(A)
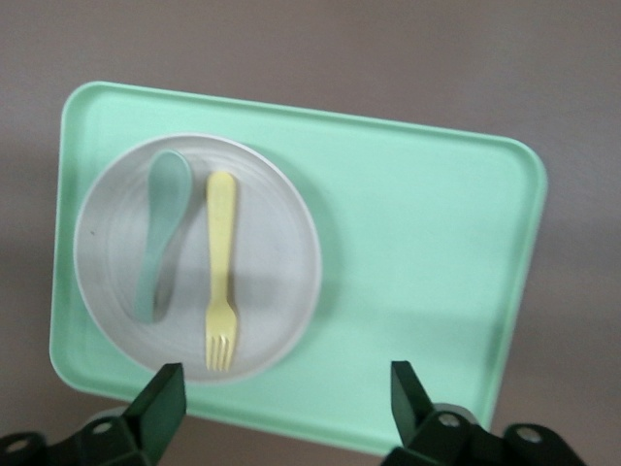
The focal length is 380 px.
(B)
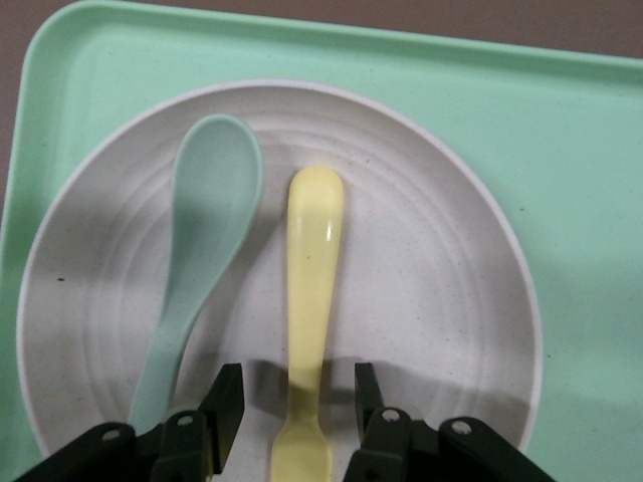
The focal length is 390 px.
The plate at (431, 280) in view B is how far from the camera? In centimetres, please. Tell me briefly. 15.9 cm from the camera.
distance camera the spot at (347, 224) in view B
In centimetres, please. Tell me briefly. Roughly 16.2 cm from the viewpoint.
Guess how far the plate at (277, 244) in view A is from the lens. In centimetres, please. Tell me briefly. Maybe 30.2 cm.
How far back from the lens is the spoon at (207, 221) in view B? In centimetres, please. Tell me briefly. About 15.6 cm from the camera.
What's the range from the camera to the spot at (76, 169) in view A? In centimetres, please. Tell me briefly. Its depth is about 31.0 cm.
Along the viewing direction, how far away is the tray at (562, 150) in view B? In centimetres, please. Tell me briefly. Looks like 15.5 cm.
